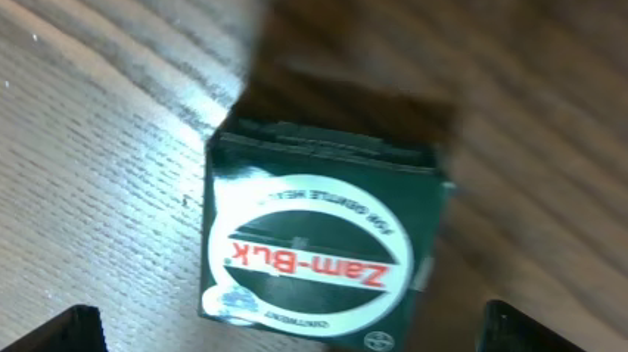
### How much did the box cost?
Can't tell from the photo

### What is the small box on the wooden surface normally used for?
Packaging and holding a product

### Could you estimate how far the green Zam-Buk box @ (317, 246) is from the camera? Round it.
About 0.13 metres.

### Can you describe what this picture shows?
A small dark green box with a white oval ring and red Zam-Buk lettering sits upside down to the camera on a wood-grain surface, with dark gripper tips at the lower edges.

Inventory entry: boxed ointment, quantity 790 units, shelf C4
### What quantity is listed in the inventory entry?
790 units

